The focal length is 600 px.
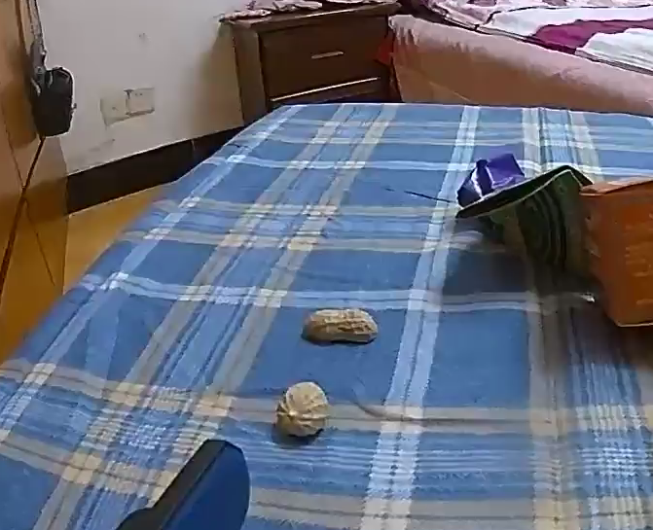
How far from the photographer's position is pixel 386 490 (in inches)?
6.47

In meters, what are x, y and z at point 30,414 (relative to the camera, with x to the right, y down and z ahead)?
(-0.120, 0.055, 0.210)

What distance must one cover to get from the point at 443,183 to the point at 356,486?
220 millimetres

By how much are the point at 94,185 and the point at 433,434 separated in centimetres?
196.8

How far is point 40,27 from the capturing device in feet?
5.279

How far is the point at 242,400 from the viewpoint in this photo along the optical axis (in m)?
0.208

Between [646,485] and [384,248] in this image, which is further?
[384,248]

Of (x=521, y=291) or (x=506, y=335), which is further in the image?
(x=521, y=291)

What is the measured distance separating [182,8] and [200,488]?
196.1 cm

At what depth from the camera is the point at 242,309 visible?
25.6 centimetres

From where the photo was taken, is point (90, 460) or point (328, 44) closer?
point (90, 460)

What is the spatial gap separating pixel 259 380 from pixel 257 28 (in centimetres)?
155.2

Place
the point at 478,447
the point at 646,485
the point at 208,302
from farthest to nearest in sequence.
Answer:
the point at 208,302 → the point at 478,447 → the point at 646,485

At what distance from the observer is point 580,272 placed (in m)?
0.243

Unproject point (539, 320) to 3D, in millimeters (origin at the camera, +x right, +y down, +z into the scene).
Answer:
(82, 22, 221)

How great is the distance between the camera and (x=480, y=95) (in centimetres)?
137.5

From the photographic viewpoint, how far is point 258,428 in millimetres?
195

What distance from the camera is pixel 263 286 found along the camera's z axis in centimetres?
27.0

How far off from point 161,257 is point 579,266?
0.205 metres

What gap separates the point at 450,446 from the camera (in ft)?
0.570

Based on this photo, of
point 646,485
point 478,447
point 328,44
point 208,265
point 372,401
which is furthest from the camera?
point 328,44

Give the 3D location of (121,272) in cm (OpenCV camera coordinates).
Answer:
(-10.6, 0.3, 29.2)

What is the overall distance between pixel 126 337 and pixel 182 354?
3.2 centimetres
